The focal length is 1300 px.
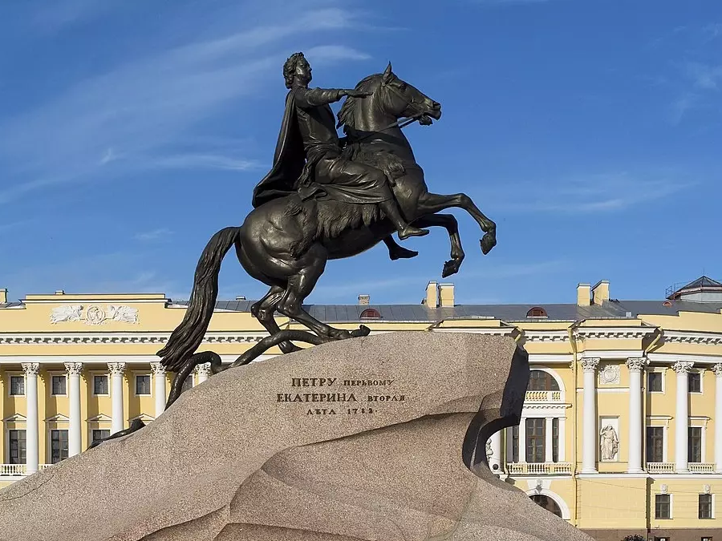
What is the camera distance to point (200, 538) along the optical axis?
340 inches

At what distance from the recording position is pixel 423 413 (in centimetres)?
926

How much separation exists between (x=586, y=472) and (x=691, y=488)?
4.93m

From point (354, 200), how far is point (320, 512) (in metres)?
2.73

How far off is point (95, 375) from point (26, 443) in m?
4.39

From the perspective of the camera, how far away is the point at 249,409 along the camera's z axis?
9316mm

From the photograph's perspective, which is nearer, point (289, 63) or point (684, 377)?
point (289, 63)

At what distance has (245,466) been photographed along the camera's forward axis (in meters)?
9.01

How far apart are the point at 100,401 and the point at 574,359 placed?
21.9 meters

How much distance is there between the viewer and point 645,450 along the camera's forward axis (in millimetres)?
58970

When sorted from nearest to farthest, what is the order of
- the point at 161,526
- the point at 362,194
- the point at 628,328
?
the point at 161,526
the point at 362,194
the point at 628,328

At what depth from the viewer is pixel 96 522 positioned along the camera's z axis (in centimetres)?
899

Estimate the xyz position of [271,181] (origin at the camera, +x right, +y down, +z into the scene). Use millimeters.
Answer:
(-752, -749, 10881)

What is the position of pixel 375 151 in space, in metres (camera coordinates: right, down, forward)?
(0.12, -0.97, 10.57)

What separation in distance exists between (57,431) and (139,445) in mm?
52061

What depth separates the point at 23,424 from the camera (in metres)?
59.5

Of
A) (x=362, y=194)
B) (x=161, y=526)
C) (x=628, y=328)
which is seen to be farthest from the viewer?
(x=628, y=328)

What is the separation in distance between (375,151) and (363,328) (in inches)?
58.1

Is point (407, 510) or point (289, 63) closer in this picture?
point (407, 510)

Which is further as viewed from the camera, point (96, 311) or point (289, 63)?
point (96, 311)

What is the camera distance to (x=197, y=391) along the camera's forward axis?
9437 millimetres

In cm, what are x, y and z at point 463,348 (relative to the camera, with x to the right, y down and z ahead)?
(73, 56, 933)

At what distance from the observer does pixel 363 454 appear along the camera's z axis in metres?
9.28
